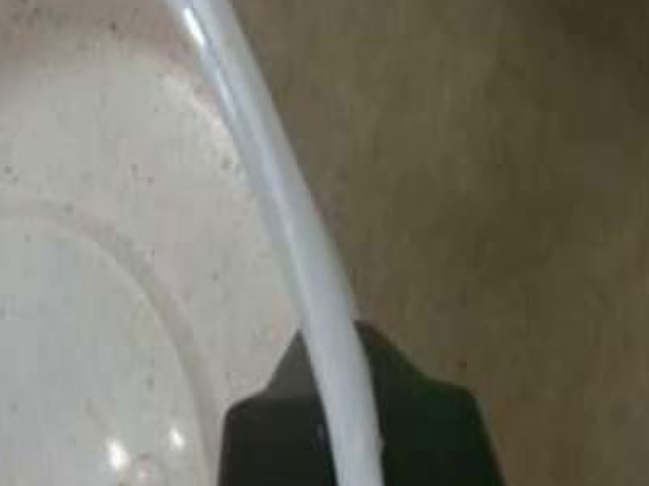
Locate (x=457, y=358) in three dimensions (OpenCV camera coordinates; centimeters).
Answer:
(11.3, 7.5, 68.9)

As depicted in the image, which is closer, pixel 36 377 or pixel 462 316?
pixel 36 377

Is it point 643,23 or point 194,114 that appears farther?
point 643,23

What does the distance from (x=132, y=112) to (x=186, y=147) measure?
1.8cm

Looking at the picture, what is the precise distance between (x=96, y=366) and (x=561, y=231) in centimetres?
50.4

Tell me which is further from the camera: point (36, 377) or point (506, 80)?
point (506, 80)

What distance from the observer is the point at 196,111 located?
0.21m

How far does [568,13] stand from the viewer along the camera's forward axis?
0.65m

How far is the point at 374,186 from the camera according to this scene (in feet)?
2.34

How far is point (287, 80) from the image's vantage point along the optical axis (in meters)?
0.74

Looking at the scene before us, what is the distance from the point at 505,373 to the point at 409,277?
101mm

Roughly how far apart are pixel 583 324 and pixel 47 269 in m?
0.51

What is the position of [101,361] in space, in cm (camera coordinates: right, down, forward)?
(-6.4, 2.6, 22.4)

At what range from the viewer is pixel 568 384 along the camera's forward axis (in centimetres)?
65.7

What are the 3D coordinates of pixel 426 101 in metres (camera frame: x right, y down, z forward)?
(0.086, -0.089, 0.696)

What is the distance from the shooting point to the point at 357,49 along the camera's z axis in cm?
71.9

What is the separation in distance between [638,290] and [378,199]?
21.9 centimetres

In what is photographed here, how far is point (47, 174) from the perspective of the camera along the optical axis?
22.8 centimetres

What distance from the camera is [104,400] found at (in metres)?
0.22

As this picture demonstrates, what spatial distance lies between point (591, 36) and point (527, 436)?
0.807 feet

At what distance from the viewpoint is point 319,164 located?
28.91 inches
